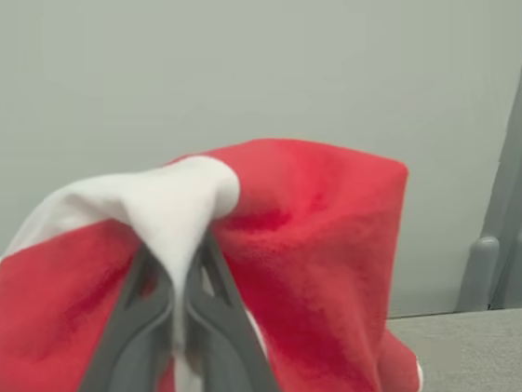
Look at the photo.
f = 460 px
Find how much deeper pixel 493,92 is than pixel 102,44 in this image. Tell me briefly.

Roughly 0.102 m farther from the camera.

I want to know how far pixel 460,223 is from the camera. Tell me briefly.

It's roughly 0.741 m from the lens.

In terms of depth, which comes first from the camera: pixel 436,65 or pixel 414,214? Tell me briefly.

Pixel 436,65, I think.

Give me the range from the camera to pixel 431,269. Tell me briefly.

It's about 0.786 m away.

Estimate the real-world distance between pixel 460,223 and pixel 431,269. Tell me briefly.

It comes to 0.091 m.

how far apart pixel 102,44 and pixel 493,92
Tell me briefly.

My estimate is 0.486 m.

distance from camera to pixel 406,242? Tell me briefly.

0.746 m, roughly.

